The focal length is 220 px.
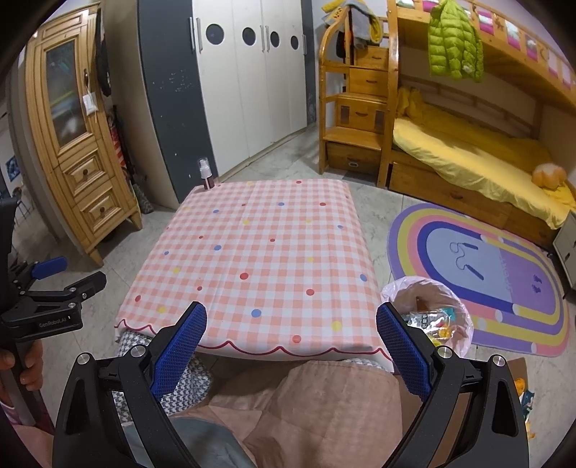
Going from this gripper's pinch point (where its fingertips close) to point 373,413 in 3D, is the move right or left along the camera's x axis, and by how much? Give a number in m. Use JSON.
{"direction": "right", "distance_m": 0.087}

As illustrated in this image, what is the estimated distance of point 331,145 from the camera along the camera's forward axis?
4.873 ft

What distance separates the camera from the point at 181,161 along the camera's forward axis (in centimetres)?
115.8

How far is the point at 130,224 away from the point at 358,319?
1605 millimetres

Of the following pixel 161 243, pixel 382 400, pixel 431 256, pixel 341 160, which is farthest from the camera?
pixel 341 160

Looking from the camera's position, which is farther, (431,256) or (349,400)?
(431,256)

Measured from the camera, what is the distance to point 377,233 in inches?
42.30

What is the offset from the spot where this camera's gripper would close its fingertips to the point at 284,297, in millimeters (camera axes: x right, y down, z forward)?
(-11, 45, 208)

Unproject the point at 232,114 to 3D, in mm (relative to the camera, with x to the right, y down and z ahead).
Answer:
(-427, -942, 1371)

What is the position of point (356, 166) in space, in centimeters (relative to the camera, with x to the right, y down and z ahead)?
(48.3, -58.0, 151.8)

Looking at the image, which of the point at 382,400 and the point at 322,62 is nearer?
the point at 382,400

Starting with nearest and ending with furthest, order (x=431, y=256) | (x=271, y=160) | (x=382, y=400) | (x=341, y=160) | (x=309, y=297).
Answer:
(x=382, y=400) → (x=309, y=297) → (x=431, y=256) → (x=341, y=160) → (x=271, y=160)

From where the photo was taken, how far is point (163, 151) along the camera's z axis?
1.021 m

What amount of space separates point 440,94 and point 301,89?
1605mm

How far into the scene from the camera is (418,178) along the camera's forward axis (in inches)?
47.44

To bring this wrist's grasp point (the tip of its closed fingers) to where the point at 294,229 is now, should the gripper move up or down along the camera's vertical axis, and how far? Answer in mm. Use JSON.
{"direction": "up", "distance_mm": 67}

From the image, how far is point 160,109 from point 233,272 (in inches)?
43.46

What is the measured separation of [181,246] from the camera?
1.441 feet

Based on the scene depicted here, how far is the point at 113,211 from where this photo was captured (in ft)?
3.233

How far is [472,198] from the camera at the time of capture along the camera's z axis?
1060 mm

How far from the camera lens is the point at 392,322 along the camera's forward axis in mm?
92

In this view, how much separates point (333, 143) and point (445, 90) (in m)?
1.735

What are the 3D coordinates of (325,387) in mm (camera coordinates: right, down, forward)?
(40, 167, 219)

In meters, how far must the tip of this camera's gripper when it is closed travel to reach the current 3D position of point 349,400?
0.161

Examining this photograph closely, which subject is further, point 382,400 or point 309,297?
point 309,297

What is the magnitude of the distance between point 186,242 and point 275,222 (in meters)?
0.203

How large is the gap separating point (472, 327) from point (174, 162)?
151.8 cm
